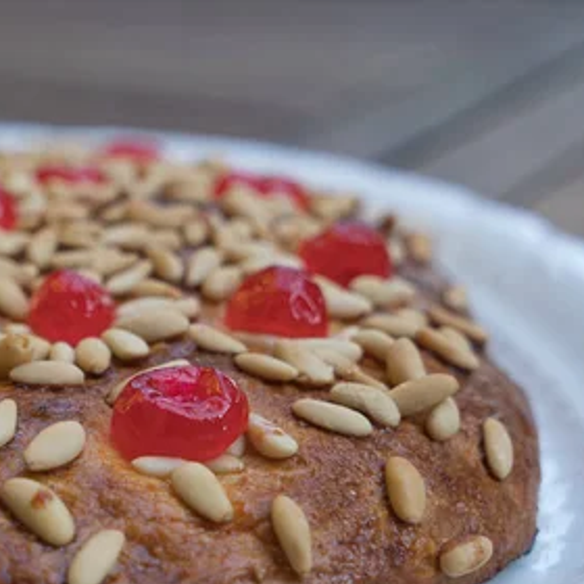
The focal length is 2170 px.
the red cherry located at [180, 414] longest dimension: 0.023 meters
